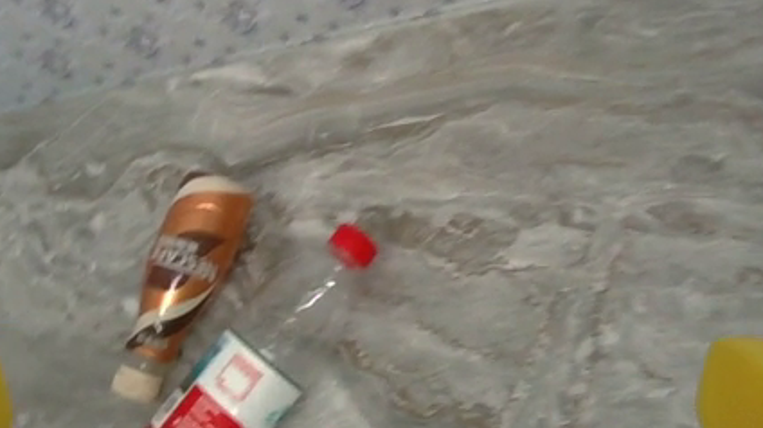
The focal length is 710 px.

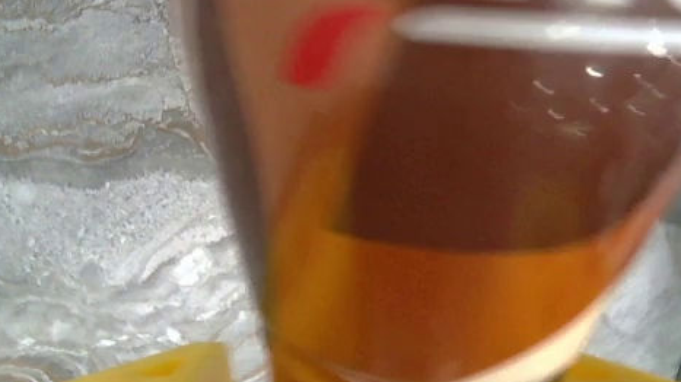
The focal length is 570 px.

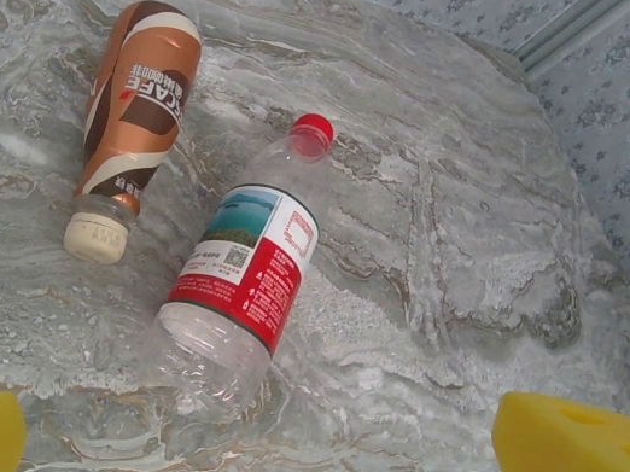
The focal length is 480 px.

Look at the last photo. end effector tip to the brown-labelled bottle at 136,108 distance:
0.216 metres
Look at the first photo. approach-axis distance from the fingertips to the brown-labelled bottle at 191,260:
0.338 metres
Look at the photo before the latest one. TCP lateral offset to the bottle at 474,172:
0.009 metres right
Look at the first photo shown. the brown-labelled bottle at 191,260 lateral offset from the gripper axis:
0.109 metres left
